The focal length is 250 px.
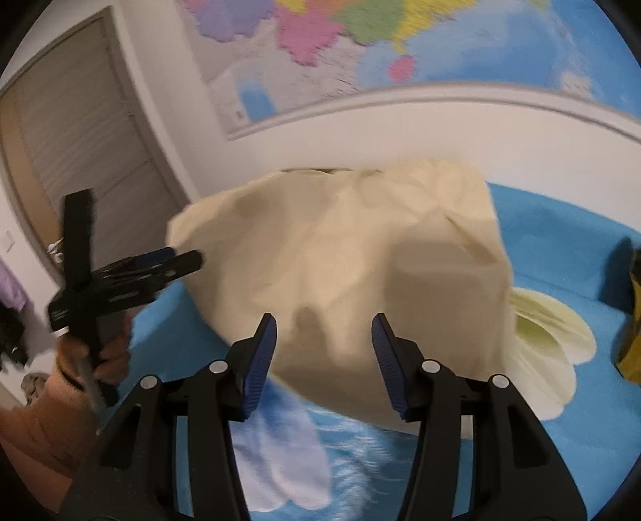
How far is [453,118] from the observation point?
0.650 ft

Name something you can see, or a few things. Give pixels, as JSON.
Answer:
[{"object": "door", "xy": [80, 140]}]

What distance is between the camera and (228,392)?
0.066 metres

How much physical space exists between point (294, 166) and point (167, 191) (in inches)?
38.95

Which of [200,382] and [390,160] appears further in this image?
[390,160]

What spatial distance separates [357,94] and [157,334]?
0.411 meters

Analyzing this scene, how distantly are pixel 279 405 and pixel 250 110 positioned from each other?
50.6 cm

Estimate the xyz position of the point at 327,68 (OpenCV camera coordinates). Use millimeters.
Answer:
(5, -257, 251)

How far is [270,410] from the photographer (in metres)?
0.163

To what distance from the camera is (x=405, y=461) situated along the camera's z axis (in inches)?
4.21

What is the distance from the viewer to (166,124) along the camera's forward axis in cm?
84.4

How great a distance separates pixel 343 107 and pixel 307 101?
0.223 feet

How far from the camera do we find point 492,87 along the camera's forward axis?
0.472 feet

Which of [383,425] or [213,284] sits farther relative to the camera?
[213,284]

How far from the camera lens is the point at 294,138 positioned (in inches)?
15.64

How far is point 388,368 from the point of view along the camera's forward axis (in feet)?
0.284

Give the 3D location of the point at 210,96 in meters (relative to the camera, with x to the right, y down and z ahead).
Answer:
(-0.281, -0.420, 0.469)

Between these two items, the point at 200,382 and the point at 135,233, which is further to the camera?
the point at 135,233
